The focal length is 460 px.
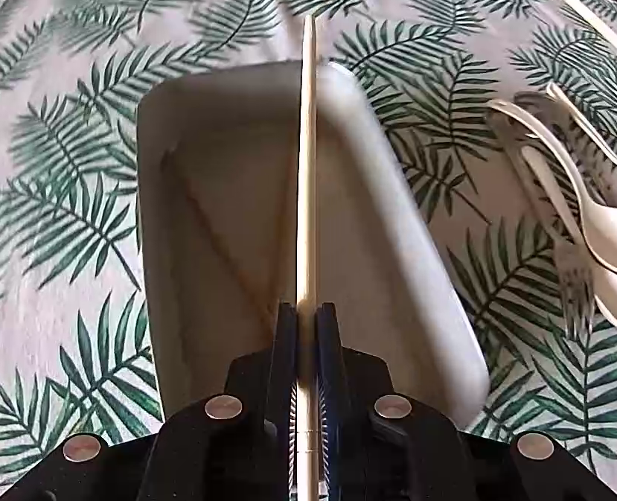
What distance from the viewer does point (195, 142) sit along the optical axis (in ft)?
0.88

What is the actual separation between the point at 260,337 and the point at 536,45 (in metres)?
0.37

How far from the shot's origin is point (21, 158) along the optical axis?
26.6cm

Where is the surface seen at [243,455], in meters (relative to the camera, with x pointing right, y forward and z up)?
(-0.011, 0.072, -0.035)

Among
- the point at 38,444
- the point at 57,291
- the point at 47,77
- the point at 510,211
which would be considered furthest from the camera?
the point at 47,77

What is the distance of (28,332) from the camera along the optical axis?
0.21 meters

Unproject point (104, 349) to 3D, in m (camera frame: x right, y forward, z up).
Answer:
(-0.102, 0.212, -0.052)

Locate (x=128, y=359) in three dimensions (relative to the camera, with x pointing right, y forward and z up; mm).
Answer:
(-89, 212, -56)

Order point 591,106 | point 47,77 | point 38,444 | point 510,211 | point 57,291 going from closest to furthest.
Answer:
point 38,444 < point 57,291 < point 510,211 < point 47,77 < point 591,106

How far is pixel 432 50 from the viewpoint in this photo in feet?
1.14

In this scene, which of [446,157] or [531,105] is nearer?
[446,157]

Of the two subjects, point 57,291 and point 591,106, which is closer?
point 57,291

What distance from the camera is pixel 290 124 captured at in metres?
0.28

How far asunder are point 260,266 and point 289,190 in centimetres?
5.1

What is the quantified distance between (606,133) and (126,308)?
38.2 cm

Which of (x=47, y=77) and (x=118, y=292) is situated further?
(x=47, y=77)

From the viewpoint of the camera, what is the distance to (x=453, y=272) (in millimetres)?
248

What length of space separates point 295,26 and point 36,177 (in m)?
0.24

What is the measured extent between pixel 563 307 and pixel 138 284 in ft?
0.79

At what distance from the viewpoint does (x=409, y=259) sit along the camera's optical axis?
8.66 inches

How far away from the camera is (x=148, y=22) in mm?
343

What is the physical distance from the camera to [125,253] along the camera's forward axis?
0.24m

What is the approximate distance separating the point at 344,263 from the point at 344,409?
0.17 metres
